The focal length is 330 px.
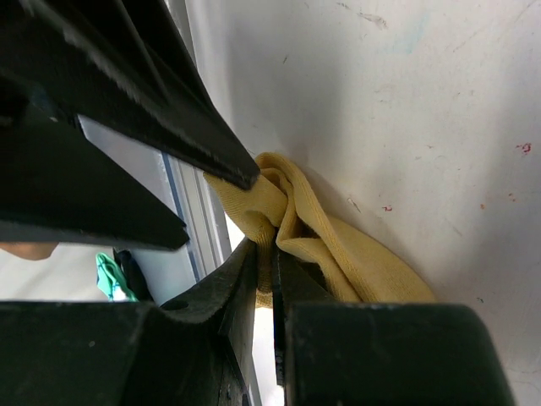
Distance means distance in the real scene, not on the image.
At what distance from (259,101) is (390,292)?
93 millimetres

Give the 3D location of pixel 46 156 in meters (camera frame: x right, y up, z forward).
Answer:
(-0.076, 0.015, 0.109)

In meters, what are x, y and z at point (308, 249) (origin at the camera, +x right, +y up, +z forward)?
(0.010, -0.017, 0.113)

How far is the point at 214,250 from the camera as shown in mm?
259

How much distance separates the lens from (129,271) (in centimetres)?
68.6

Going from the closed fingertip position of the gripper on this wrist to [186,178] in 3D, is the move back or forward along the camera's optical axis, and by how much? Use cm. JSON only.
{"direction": "forward", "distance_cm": 10.1}

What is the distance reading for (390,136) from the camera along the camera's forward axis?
97 mm

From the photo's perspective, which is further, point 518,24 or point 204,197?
point 204,197

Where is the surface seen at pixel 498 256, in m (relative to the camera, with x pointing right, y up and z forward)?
(0.056, -0.014, 0.084)

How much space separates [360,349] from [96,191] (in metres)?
0.11

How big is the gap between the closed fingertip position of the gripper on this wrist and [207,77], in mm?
92

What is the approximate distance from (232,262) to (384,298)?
0.05 meters

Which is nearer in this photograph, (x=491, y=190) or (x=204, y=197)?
(x=491, y=190)

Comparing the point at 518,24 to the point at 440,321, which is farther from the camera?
the point at 518,24

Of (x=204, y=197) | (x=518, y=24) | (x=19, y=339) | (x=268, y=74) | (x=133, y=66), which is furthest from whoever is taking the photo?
(x=204, y=197)

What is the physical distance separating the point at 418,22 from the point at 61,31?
77mm

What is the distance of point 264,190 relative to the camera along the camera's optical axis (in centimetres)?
12.7

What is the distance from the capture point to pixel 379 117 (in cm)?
9.8

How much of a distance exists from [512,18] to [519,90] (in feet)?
0.05

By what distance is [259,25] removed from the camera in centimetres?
12.6

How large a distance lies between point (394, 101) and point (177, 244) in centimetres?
9.1

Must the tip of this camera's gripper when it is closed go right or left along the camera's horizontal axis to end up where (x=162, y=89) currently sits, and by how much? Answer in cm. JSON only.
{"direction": "left", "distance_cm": 2.6}

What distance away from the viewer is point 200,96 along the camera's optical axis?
0.11 m

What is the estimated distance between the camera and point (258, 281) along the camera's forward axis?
13.9cm

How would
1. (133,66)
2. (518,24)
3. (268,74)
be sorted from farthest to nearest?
(268,74) > (133,66) > (518,24)

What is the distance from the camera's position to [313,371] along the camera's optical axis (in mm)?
33

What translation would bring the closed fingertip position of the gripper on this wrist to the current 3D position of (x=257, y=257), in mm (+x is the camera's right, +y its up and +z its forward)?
(-3, -5, -12)
